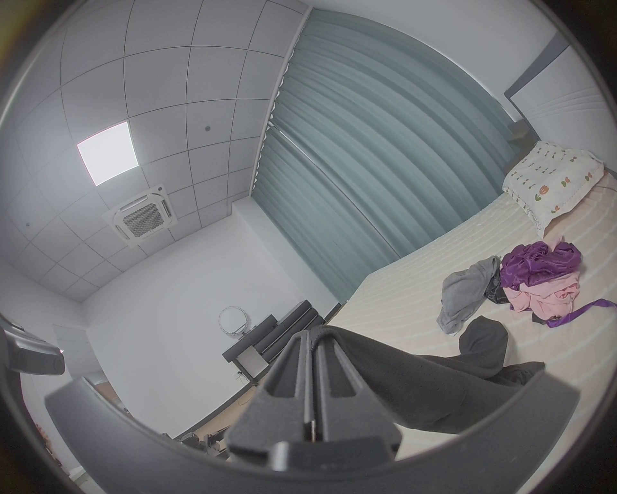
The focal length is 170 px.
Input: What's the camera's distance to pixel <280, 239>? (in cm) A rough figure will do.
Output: 320 cm
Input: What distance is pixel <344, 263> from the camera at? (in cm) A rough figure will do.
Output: 247 cm
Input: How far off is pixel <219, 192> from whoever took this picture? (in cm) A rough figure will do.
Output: 265 cm
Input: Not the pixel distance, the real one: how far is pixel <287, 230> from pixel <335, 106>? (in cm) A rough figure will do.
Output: 214 cm
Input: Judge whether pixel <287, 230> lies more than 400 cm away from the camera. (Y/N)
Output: N
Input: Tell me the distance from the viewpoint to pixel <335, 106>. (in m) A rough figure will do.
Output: 1.40 m
